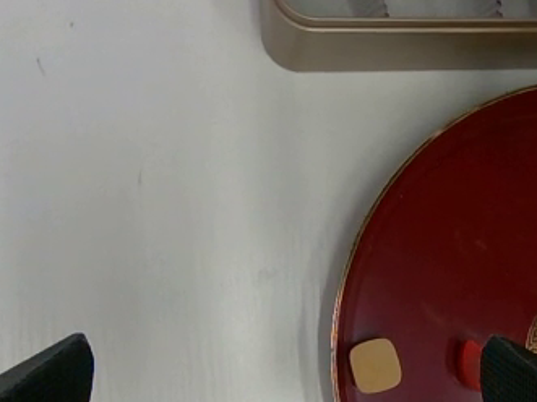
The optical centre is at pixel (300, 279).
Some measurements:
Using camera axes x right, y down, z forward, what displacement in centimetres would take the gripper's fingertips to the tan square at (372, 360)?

[4.2, 2.5, 18.9]

